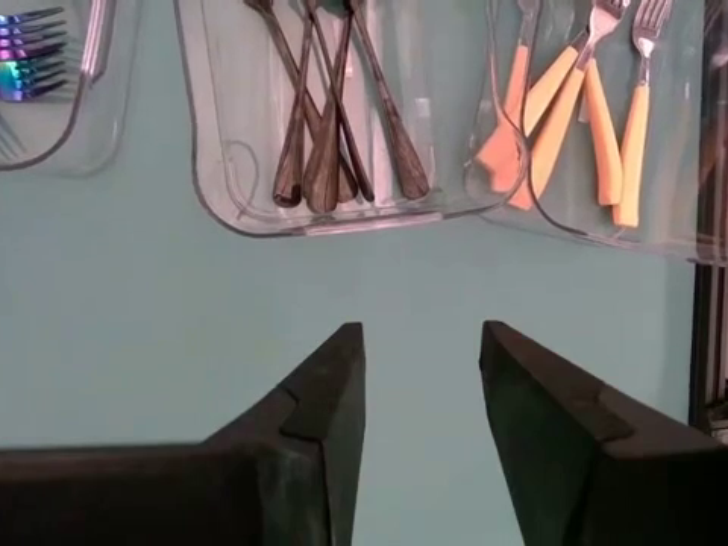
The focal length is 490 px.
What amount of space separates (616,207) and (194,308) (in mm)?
323

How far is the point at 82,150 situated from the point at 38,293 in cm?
9.3

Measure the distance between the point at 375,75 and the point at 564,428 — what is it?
1.046 ft

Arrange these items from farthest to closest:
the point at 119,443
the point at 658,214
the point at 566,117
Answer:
the point at 658,214 → the point at 566,117 → the point at 119,443

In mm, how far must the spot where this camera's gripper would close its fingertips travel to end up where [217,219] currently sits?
252

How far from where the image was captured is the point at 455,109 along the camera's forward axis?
36.0 centimetres

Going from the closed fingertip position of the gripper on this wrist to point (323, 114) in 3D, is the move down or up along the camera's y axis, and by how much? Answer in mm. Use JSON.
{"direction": "up", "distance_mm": 125}

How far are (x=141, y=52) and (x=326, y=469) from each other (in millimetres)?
326

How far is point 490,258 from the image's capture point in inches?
14.68

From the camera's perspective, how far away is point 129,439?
1.060 ft

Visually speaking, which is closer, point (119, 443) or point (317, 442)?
point (317, 442)

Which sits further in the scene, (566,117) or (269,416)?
(566,117)

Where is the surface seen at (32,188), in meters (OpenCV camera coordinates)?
(-0.204, -0.052, 0.305)

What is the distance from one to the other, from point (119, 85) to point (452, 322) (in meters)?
0.275

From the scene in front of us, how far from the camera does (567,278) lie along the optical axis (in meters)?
0.388

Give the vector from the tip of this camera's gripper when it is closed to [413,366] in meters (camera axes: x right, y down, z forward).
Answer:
(0.024, 0.050, 0.255)

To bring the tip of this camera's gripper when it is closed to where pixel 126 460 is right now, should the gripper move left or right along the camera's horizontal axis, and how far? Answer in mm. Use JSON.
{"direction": "left", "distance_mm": 30}

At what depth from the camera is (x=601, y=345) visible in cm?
39.6

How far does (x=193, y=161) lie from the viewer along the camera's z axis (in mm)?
324

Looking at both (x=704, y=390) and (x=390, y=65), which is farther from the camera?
(x=704, y=390)

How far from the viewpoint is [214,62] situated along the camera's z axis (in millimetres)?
323

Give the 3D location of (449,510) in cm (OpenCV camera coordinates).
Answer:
(6.5, 18.0, 37.3)

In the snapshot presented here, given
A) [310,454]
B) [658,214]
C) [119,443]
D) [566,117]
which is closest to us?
[310,454]

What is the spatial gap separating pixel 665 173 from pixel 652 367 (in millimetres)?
161

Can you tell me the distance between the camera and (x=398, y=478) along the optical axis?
0.364 meters

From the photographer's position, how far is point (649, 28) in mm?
387

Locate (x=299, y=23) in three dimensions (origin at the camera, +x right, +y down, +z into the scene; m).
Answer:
(-0.043, -0.166, 0.329)
